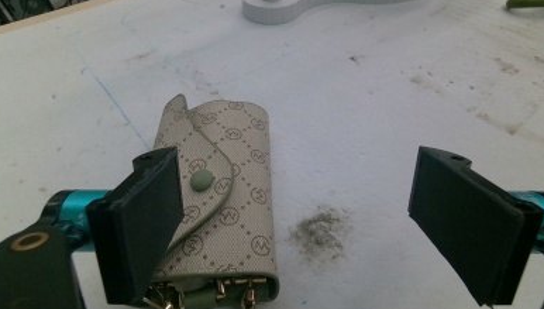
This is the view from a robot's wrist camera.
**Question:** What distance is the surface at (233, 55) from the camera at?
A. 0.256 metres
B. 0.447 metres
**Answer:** A

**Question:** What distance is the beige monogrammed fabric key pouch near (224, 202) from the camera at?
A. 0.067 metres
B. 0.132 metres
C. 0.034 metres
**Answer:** B

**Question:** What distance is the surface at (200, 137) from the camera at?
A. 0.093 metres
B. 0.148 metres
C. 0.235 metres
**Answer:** B

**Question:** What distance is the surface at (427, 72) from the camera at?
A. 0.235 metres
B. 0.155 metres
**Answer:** A

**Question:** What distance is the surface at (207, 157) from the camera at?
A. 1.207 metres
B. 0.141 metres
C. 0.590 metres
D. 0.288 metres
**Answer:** B

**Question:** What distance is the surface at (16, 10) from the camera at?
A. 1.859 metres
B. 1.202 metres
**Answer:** B

